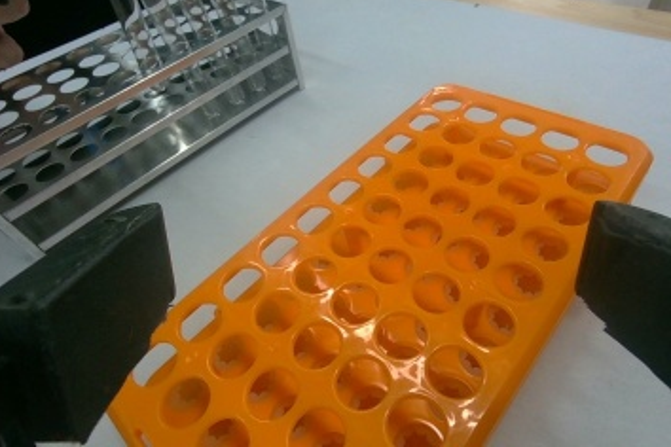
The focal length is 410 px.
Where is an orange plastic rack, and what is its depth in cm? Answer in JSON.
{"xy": [357, 338], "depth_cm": 15.2}
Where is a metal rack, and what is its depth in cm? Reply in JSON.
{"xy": [48, 169], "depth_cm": 26.5}
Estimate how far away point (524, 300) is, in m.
0.153
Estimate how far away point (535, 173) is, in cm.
20.2
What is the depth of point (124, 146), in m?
0.272
